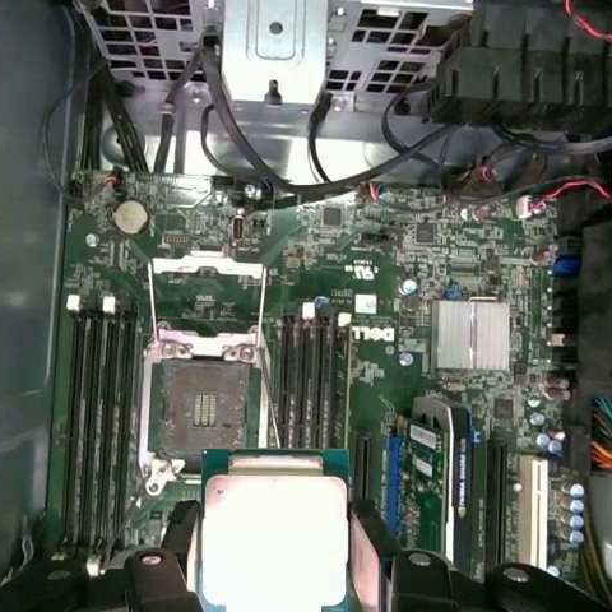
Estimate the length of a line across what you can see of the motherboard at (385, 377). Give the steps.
Physical size ≈ 30.4 cm
Endpoints: (56, 366), (566, 384)
Apparent size = √((566 − 56)² + (384 − 366)²) = 510 px
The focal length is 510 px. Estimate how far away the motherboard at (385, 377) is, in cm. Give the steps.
Depth = focal length × physical size ÷ apparent size = 510 × 30.4 ÷ 510 = 30.4 cm
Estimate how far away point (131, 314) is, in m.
0.303
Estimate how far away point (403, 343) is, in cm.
30.9
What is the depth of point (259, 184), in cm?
31.0
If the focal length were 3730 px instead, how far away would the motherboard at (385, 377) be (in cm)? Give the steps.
Depth = focal length × physical size ÷ apparent size = 3730 × 30.4 ÷ 510 = 222.3 cm
